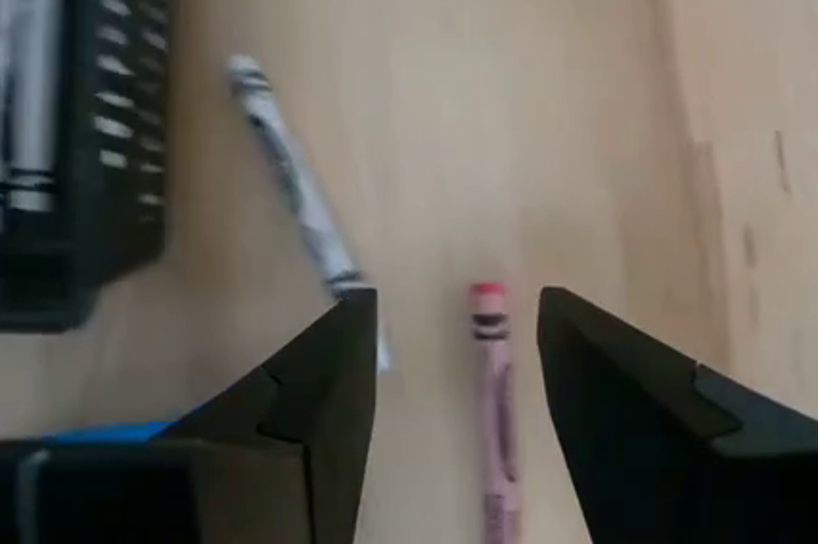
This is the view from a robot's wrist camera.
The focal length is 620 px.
* **offset from gripper axis to the pink-tipped crayon at pixel (493, 324) (inches; count right and down as positive):** [+0, +1]
* **lateral and vertical end effector move to the grey-white crayon at pixel (249, 83) (inches; positive means right and down):** [-2, -1]
* **the pink-tipped crayon at pixel (493, 324) depth (from camera) (inches):** 6
* **the grey-white crayon at pixel (249, 83) ahead of fingertips along the tool axis (inches):** 3
